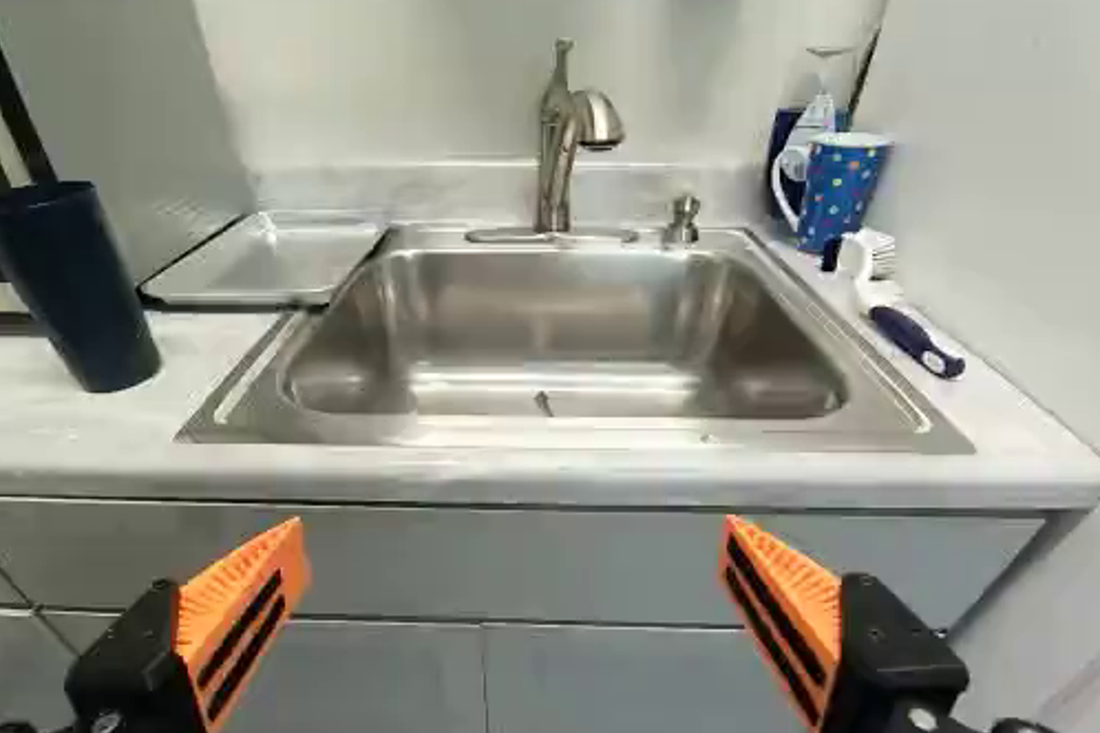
1. Which of the dark cup or the blue dotted mug is the shorter distance from the camera? Return JSON.
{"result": "dark cup"}
2. How far would I have to move to get from the blue dotted mug at [844, 160] to the dark cup at [49, 241] in a straight line in cm? A rough figure will do. Return JSON.
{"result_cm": 81}
3. How long does the dark cup measure from end to end in cm? A rough figure will do. Return JSON.
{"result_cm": 17}
